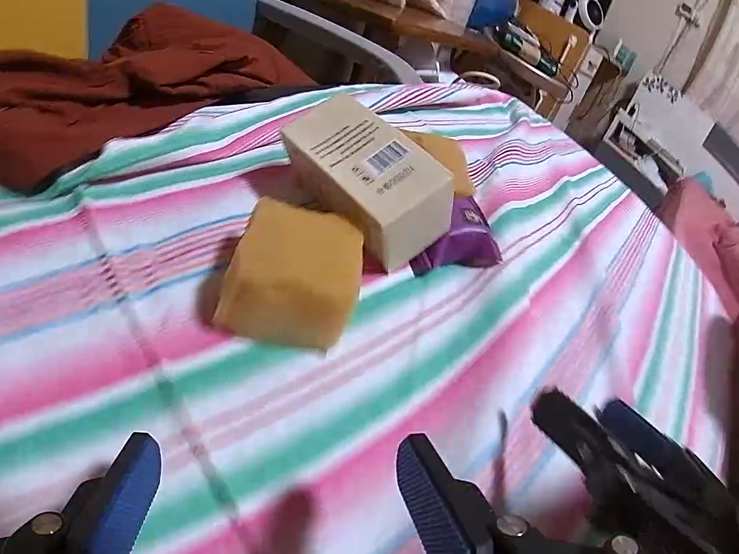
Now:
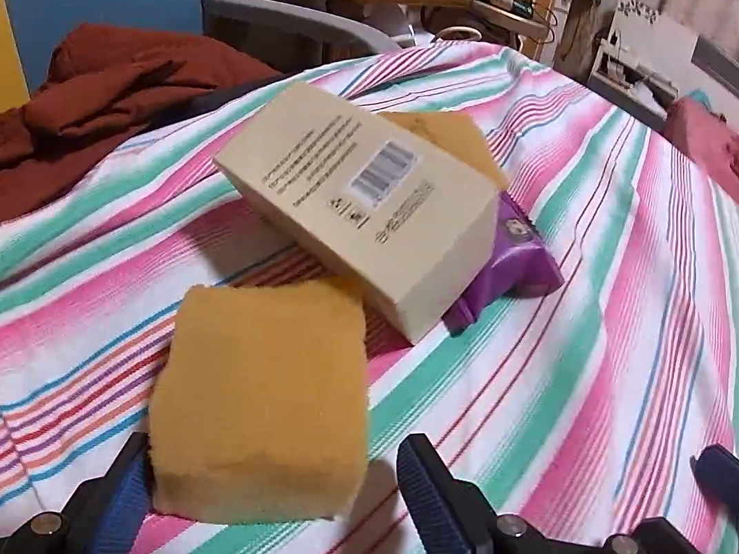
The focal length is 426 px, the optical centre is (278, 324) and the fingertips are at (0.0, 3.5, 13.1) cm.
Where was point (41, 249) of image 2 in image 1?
[140, 164]
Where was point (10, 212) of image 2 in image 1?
[119, 133]
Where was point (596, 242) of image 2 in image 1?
[542, 251]
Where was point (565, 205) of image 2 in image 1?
[521, 220]
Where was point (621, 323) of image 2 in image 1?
[547, 302]
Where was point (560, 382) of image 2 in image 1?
[488, 318]
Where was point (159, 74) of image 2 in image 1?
[235, 64]
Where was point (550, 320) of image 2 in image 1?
[487, 283]
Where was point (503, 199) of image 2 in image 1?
[467, 199]
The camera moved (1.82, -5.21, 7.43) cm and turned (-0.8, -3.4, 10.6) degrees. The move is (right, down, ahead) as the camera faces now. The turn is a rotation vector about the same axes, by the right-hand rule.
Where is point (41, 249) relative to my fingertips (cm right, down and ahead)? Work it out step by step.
Match in image 1: (140, 164)
Lens distortion: too large to triangulate
Depth ≈ 16.5 cm
Right of the camera ≈ -10.4 cm
Down from the camera ≈ -3.3 cm
Offset = (right, down, depth) - fingertips = (-10.4, -3.3, 16.5) - (0.0, 3.5, 13.1) = (-10.4, -6.8, 3.4) cm
Would closing now pinch that exact spot? no
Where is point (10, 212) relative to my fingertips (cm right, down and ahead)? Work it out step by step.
Match in image 1: (119, 133)
Lens distortion: too large to triangulate
Depth ≈ 16.8 cm
Right of the camera ≈ -12.7 cm
Down from the camera ≈ -5.3 cm
Offset = (right, down, depth) - fingertips = (-12.7, -5.3, 16.8) - (0.0, 3.5, 13.1) = (-12.7, -8.8, 3.7) cm
Would closing now pinch that exact spot? no
